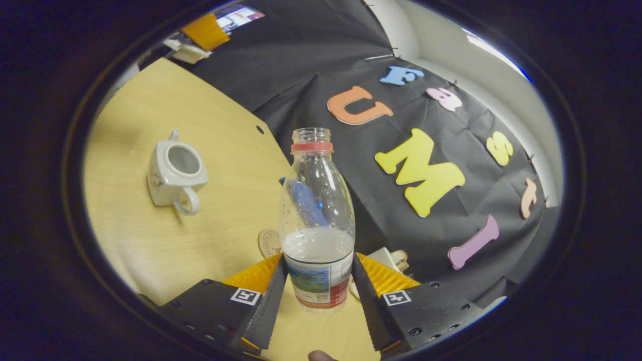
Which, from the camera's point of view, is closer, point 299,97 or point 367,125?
point 367,125

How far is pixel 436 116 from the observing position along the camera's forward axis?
679 millimetres

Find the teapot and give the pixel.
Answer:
[175, 173]

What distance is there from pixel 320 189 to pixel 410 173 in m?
0.663

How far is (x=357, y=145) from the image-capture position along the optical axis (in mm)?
743

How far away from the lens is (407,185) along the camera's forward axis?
627mm

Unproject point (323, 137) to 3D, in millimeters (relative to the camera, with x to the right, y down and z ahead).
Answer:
(1, -38, 112)

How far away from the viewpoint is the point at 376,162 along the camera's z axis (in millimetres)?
695

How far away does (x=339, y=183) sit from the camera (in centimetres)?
11.3

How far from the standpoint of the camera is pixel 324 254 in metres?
0.102

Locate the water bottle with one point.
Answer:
(317, 220)

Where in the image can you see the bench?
(150, 240)

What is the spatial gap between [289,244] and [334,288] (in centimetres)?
6.1

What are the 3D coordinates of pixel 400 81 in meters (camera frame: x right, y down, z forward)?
(0.570, -0.846, 0.827)

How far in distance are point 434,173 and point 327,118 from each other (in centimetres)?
64.0

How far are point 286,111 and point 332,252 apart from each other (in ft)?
3.516

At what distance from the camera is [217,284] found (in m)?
0.060

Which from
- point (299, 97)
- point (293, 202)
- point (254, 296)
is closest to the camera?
point (254, 296)

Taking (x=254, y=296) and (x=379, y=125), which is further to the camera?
(x=379, y=125)

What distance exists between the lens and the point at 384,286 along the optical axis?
0.252 feet
